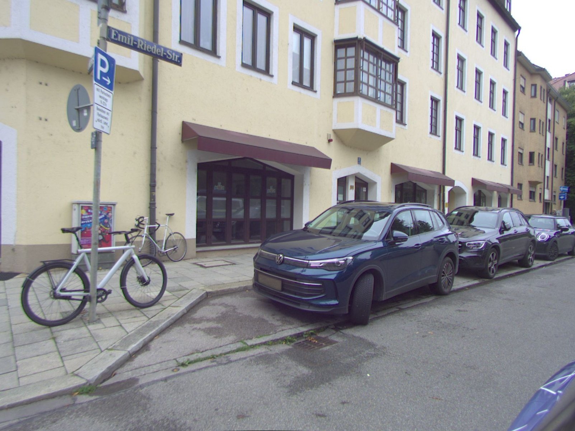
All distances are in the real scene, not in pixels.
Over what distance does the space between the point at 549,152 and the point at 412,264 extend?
39.5m

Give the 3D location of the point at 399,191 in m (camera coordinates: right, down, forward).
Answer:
(5.34, -1.09, 17.45)

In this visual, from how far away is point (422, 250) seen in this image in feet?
19.7

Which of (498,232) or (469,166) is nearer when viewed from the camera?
(498,232)

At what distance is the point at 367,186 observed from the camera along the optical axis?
49.1 ft

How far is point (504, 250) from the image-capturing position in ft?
29.2

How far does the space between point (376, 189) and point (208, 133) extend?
8.70m

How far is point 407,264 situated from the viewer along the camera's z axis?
220 inches

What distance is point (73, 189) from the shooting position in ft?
22.5

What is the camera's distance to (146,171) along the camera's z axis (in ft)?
26.0

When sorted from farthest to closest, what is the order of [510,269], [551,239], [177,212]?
[551,239]
[510,269]
[177,212]

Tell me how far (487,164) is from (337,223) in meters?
20.9

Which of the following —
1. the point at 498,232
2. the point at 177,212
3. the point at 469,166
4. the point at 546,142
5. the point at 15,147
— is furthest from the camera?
the point at 546,142

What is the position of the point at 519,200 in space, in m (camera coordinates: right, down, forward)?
(18.05, -1.15, 29.04)

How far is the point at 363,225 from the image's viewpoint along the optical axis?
7.07 m

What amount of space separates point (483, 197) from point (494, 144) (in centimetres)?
371

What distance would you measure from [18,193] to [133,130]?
98.5 inches

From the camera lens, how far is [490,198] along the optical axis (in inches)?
997

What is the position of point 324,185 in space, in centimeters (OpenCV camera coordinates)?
(127, -101, 1241)

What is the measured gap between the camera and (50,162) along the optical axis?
6555mm

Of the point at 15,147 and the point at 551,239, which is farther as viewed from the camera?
the point at 551,239

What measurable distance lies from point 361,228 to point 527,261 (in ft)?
20.6

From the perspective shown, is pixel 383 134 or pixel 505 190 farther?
pixel 505 190
